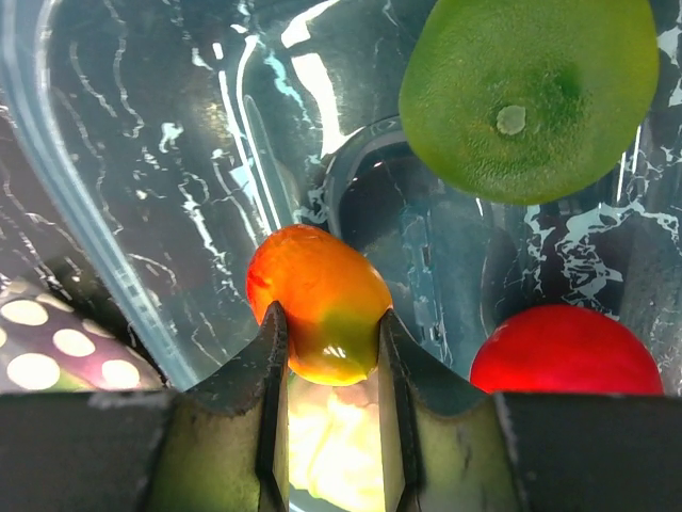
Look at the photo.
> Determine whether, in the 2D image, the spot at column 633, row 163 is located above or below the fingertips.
Above
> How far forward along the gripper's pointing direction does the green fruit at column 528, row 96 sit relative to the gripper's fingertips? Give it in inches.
0.9
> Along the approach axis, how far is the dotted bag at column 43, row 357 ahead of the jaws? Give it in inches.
2.1
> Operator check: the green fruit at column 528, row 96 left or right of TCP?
right
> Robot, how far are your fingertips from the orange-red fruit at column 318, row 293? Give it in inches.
0.7
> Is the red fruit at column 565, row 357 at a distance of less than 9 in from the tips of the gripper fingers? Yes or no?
Yes
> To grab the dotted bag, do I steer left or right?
left
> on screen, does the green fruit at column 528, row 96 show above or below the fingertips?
Above
